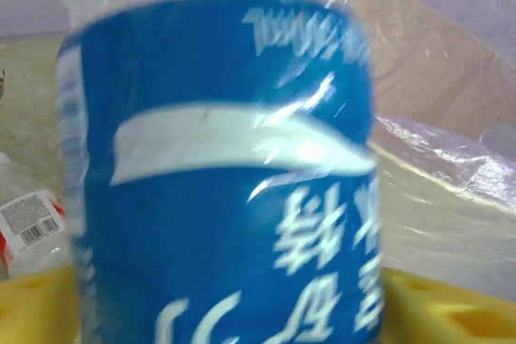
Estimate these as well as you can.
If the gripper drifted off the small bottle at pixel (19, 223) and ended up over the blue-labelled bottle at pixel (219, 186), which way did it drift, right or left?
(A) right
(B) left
(A) right
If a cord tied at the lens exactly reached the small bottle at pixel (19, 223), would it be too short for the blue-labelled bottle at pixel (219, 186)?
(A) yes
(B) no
(B) no
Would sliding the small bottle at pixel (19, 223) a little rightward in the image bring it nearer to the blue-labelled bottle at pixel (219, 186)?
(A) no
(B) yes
(B) yes
